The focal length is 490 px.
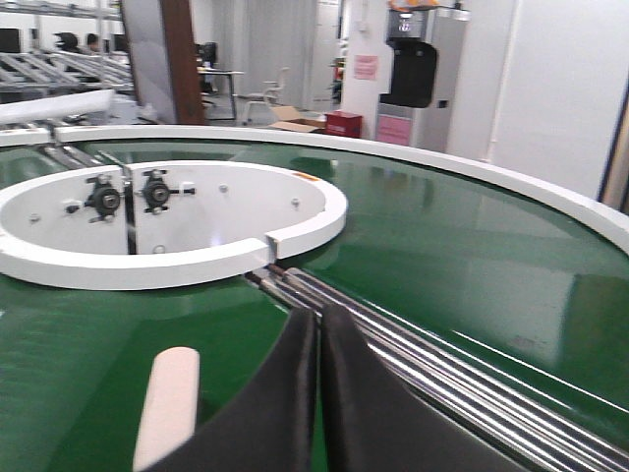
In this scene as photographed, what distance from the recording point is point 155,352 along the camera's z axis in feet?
1.713

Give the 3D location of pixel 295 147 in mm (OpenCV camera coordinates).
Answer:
(-73, -249, 1667)

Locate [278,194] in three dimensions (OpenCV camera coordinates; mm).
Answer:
(-89, -60, 1138)

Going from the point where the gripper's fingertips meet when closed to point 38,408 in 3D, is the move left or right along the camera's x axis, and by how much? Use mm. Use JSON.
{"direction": "left", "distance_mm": 248}

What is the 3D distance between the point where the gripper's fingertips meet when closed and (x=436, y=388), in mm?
415

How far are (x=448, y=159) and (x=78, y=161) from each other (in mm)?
1026

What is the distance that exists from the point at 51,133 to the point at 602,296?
143.8 cm

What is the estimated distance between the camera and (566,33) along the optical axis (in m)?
3.106

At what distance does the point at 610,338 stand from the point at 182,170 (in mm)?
916

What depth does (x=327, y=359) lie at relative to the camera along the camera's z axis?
0.321 feet

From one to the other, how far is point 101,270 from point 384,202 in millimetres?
652

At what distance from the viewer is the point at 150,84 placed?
7.156 ft

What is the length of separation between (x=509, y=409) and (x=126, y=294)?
46.5 centimetres

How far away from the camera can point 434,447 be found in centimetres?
6.2

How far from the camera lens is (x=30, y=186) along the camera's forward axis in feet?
2.978

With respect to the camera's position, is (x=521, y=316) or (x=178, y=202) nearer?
(x=521, y=316)

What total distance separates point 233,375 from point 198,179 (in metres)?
0.750

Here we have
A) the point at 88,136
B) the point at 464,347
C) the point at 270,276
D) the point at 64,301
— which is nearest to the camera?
the point at 464,347

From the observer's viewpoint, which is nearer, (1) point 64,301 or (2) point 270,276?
(1) point 64,301

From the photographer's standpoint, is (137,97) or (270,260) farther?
(137,97)

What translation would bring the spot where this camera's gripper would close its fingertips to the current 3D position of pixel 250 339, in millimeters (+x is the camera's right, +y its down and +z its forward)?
(-76, 107, 433)

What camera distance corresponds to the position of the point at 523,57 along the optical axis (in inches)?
130.24

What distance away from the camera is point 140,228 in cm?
113.5

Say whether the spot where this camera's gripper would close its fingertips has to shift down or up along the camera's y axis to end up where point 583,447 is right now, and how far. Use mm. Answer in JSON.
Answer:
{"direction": "down", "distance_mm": 170}

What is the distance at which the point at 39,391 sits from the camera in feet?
1.495

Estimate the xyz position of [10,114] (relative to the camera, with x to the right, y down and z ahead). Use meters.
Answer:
(-1.074, -0.368, 1.716)

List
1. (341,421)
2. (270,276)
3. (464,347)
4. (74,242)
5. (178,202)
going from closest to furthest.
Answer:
(341,421), (464,347), (270,276), (74,242), (178,202)
